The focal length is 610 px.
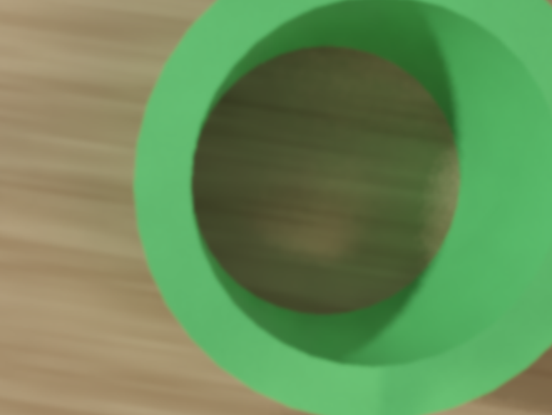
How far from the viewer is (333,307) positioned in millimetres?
180

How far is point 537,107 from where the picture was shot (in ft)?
0.45

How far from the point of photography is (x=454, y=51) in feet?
0.49

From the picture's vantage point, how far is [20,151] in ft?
0.54

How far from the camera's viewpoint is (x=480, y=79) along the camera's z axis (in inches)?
5.98

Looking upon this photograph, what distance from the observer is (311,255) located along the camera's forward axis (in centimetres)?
17.9
